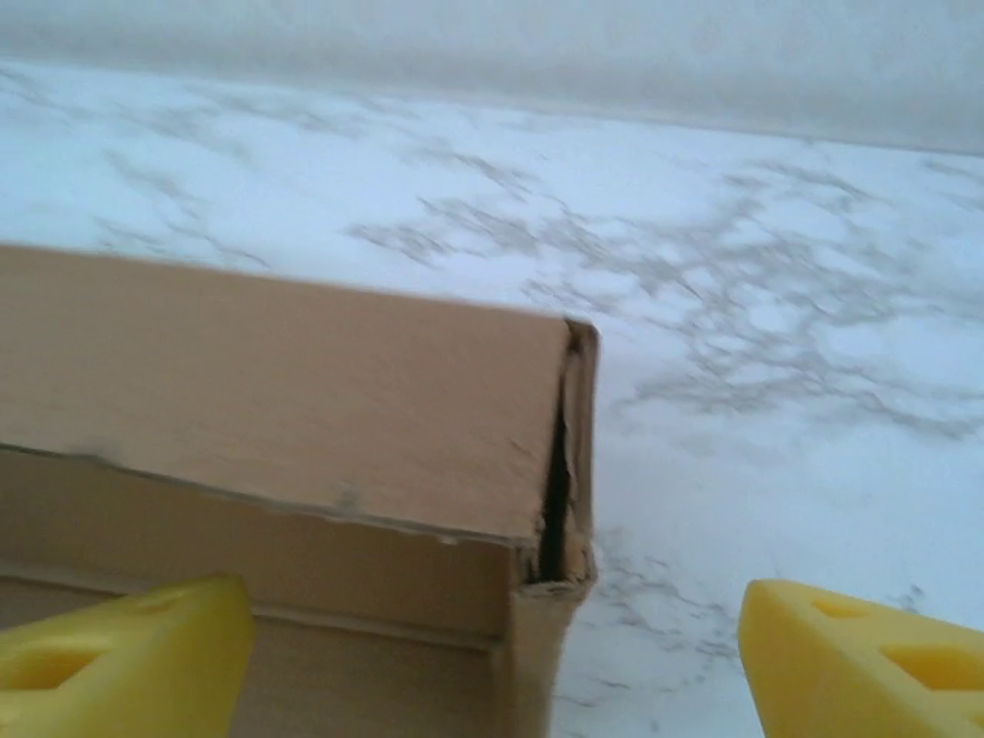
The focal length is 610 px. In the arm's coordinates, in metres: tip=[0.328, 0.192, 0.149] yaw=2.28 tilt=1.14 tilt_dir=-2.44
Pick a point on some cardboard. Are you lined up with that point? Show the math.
Cardboard: at (374, 454)
Going straight down, the gripper lands at: (495, 607)
Gap right in the picture: about -0.016 m
Gap up in the picture: about 0.012 m
Picture right, in the arm's axes = (cos(yaw), sin(yaw)) = (cos(2.28), sin(2.28)) = (-0.651, 0.759)
Picture up, in the arm's axes = (-sin(yaw), cos(yaw)) = (-0.759, -0.651)
Move = gap right * picture right + gap up * picture up = -0.016 * (-0.651, 0.759) + 0.012 * (-0.759, -0.651) = (0.001, -0.020) m
Target = tip + move = (0.328, 0.192) + (0.001, -0.020) = (0.329, 0.172) m
Distance to move = sqrt(0.001^2 + (-0.020)^2) = 0.02002 m
Lined up (within 0.02 m)? 0.02002 >= 0.02, so no
